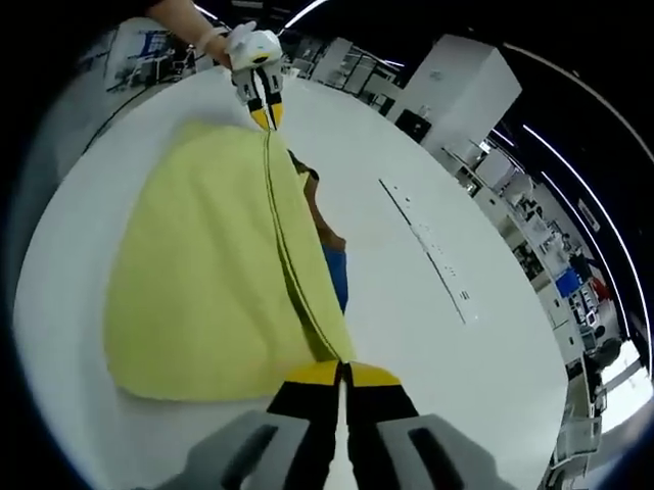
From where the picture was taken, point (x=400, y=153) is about 60.6 centimeters away.
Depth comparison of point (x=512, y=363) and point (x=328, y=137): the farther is point (x=328, y=137).
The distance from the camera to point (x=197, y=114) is 27.8 centimeters.
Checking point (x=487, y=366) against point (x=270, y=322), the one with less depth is point (x=270, y=322).
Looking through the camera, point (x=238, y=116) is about 32.6 centimeters away.
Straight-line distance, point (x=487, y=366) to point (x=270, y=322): 27.4 centimeters.
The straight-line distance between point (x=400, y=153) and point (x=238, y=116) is 48.5 centimeters.
